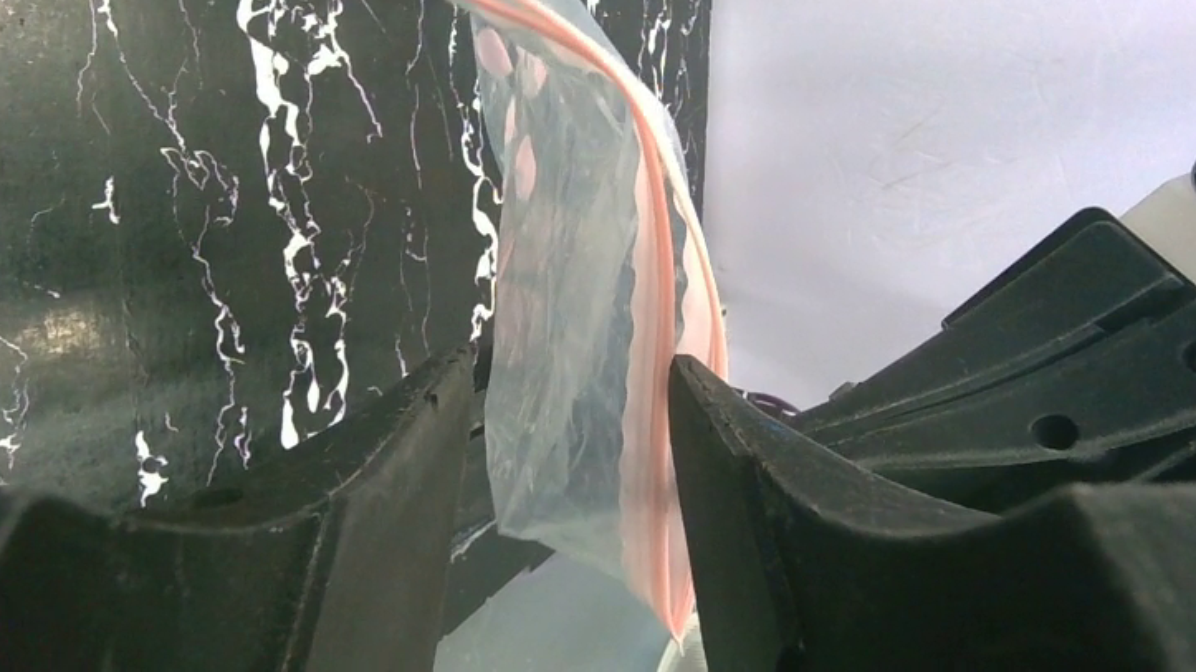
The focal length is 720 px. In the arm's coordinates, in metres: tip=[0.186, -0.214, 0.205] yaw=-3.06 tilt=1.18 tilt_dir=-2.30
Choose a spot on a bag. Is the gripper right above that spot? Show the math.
Bag: pixel (568, 259)
Going straight down, the gripper lands at: (74, 280)
Error right in the picture ≈ 0.007 m
Error up in the picture ≈ 0.022 m
Picture right, in the arm's axes = (cos(yaw), sin(yaw)) = (cos(-3.06), sin(-3.06)) = (-0.997, -0.082)
Picture up, in the arm's axes = (-sin(yaw), cos(yaw)) = (0.082, -0.997)
Move = error right × picture right + error up × picture up = 0.007 × (-0.997, -0.082) + 0.022 × (0.082, -0.997) = (-0.005, -0.023) m
New position = tip + move = (0.186, -0.214) + (-0.005, -0.023) = (0.181, -0.237) m
Distance to move = √((-0.005)² + (-0.023)²) = 0.024 m
Lined up (within 0.02 m)? 0.024 ≥ 0.02, so no
